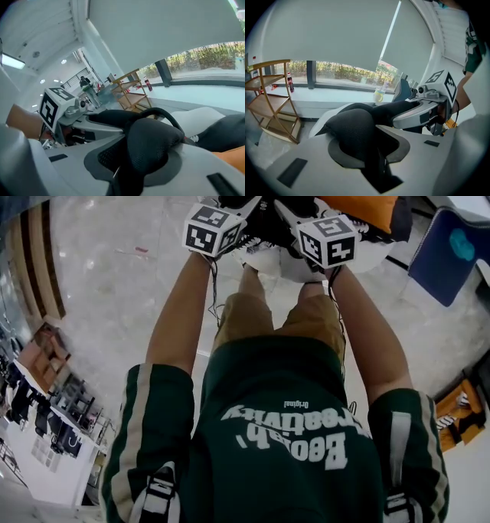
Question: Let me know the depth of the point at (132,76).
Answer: around 1.79 metres

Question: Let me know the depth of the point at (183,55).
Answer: around 0.52 metres

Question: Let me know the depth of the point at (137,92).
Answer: around 1.47 metres

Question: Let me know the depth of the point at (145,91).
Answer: around 1.21 metres

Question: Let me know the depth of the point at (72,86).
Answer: around 7.00 metres

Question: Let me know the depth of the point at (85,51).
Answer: around 2.84 metres

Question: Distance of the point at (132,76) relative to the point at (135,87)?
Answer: around 0.30 metres

